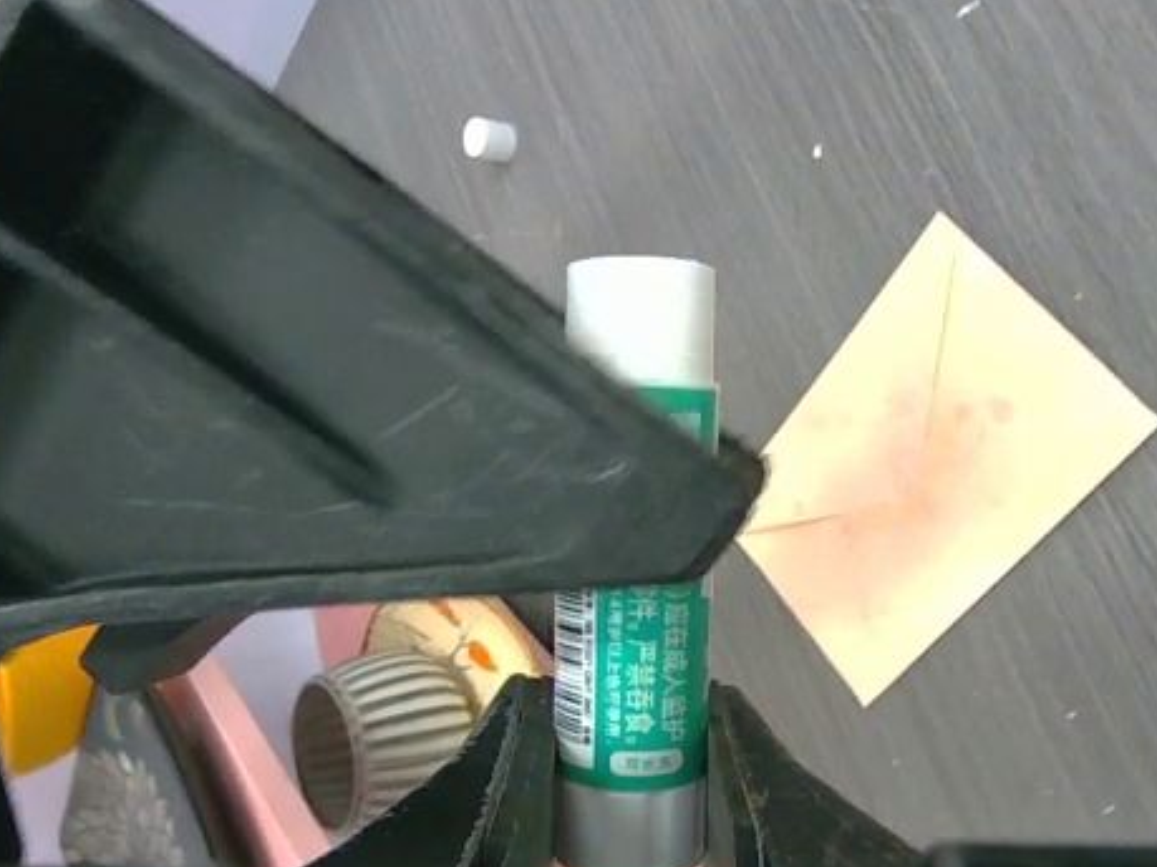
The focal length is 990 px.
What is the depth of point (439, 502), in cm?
10.1
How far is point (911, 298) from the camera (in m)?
0.370
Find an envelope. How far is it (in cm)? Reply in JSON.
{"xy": [961, 422], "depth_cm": 36.1}
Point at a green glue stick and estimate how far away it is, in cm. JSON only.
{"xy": [631, 643], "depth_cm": 11.4}
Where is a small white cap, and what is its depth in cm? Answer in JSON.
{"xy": [490, 139], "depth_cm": 52.1}
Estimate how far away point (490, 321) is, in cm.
9.7
